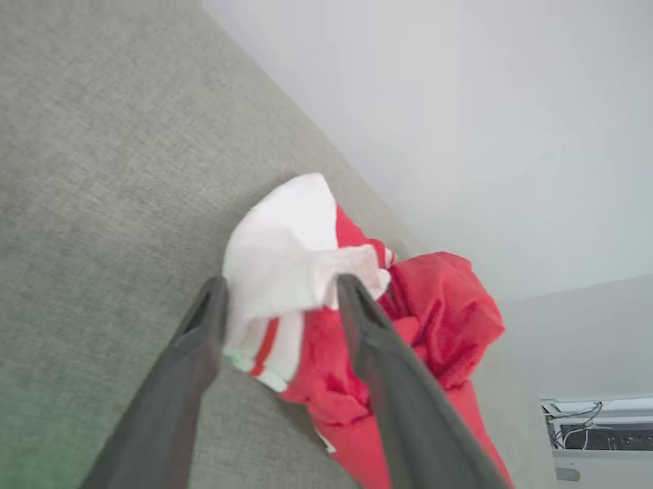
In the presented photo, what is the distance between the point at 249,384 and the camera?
0.173 m

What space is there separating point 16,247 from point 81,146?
6.2cm

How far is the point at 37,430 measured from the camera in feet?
0.346

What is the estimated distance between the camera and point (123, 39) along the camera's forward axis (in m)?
0.198

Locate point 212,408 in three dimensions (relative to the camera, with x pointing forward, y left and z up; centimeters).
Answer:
(15.4, 5.4, -7.8)

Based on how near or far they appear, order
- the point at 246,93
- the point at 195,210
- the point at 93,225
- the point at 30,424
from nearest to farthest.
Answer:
the point at 30,424 < the point at 93,225 < the point at 195,210 < the point at 246,93

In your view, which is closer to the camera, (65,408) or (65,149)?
(65,408)

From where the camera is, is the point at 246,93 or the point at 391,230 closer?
the point at 246,93

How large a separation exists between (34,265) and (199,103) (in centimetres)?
15.3

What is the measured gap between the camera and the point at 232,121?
0.801ft

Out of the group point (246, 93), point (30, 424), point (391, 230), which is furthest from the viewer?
point (391, 230)

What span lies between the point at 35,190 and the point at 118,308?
0.064 meters

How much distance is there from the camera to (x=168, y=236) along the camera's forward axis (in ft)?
0.556

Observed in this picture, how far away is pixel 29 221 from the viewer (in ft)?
0.411

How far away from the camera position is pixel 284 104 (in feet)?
1.015

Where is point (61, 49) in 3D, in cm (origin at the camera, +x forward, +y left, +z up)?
(16.4, 14.8, 11.0)

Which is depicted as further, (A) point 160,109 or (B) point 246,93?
(B) point 246,93

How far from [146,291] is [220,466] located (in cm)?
8.7

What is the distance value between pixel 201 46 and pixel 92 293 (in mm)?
218

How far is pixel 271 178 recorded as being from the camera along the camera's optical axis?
9.81 inches

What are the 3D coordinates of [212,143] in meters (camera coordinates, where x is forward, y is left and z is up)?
(0.219, 0.078, 0.069)

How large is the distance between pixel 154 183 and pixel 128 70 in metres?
0.083

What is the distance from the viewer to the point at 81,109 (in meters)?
0.161
